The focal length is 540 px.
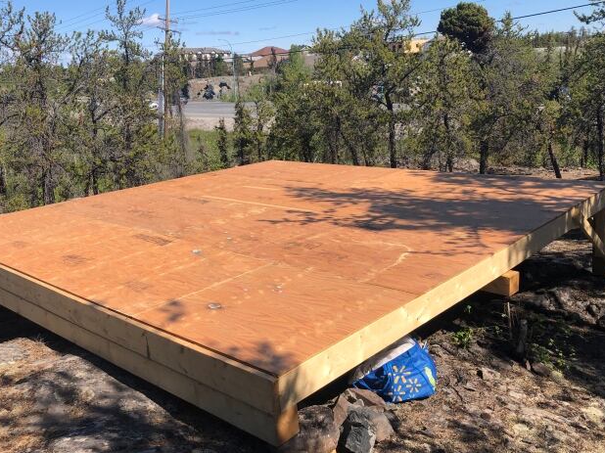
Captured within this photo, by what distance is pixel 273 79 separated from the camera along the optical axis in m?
44.9

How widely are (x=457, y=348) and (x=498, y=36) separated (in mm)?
16958

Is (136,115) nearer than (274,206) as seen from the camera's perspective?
No

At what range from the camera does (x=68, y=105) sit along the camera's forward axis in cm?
1340

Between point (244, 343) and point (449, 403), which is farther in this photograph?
point (449, 403)

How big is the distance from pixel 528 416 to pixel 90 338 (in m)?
3.30

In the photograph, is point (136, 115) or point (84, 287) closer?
point (84, 287)

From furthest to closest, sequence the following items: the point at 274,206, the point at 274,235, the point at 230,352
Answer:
the point at 274,206
the point at 274,235
the point at 230,352

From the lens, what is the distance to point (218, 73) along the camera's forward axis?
3097 inches

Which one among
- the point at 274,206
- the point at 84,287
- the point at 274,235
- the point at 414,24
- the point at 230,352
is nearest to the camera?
the point at 230,352

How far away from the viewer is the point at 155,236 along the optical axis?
16.7 feet

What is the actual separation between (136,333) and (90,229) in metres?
2.66

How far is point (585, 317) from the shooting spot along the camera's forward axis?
6.11m

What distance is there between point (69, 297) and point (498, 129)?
11544mm

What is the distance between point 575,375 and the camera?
4.99 m

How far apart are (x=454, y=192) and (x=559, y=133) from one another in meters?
7.05

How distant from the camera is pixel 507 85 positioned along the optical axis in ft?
46.9

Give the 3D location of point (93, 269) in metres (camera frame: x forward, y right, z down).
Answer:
(4.25, -1.65, 0.34)

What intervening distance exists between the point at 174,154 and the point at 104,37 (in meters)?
3.55

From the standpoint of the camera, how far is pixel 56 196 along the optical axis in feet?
43.3

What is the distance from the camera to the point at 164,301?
3492 millimetres

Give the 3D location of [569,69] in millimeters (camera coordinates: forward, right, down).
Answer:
(15183, 7453, -4380)

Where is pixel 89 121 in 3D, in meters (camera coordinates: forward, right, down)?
(13.08, -5.19, -2.55)
